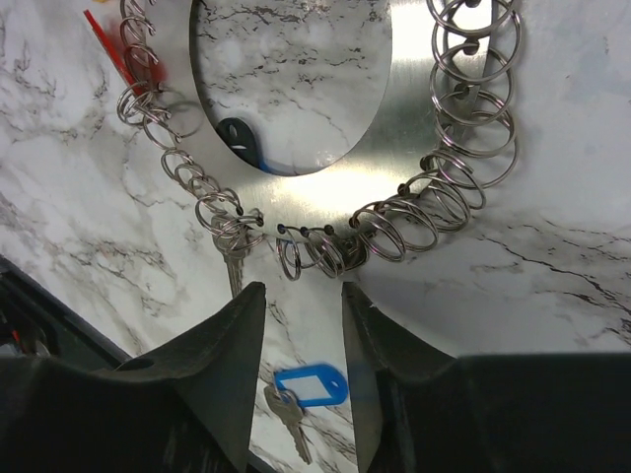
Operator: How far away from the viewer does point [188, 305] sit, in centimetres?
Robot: Estimated at 23.3 centimetres.
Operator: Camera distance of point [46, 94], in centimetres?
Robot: About 23.9 centimetres.
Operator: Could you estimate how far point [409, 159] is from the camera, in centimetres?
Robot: Point [409, 159] sits about 12.6 centimetres away.
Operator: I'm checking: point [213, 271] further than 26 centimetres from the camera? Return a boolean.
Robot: False
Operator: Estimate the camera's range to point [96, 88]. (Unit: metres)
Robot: Approximately 0.209 metres.
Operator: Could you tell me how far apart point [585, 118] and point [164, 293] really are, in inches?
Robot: I get 9.1 inches.
